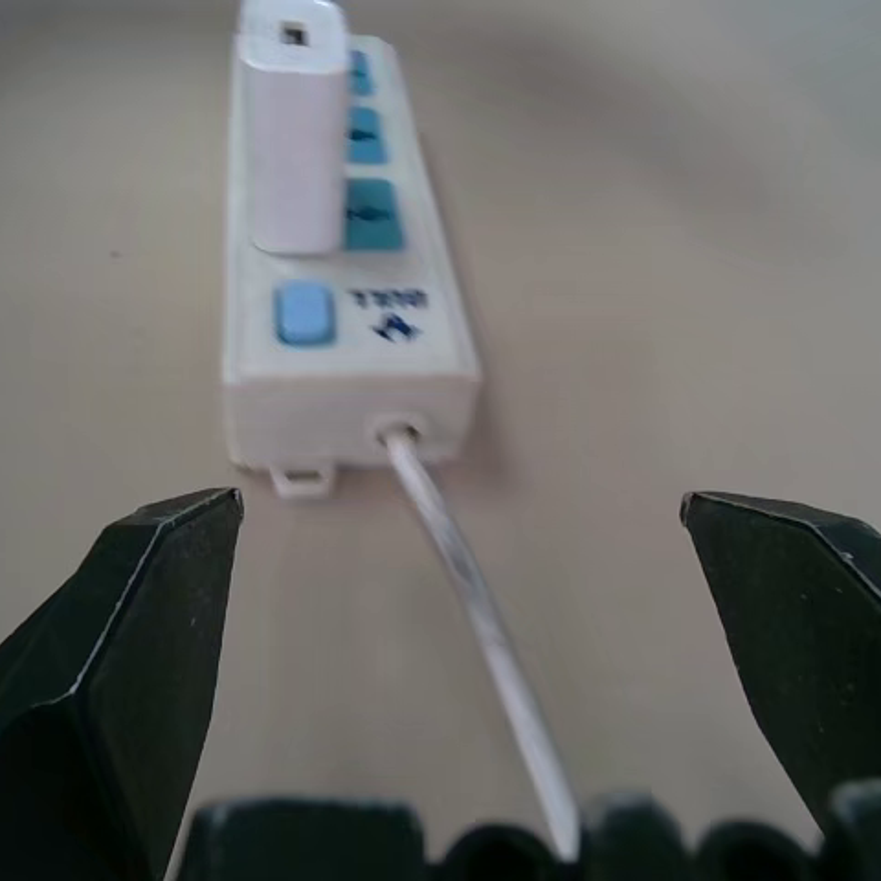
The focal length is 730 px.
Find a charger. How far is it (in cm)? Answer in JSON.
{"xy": [290, 125], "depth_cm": 16.3}
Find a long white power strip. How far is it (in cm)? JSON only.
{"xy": [353, 358], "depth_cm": 16.8}
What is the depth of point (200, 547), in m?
0.086
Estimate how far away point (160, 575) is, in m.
0.072
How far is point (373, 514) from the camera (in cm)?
18.5
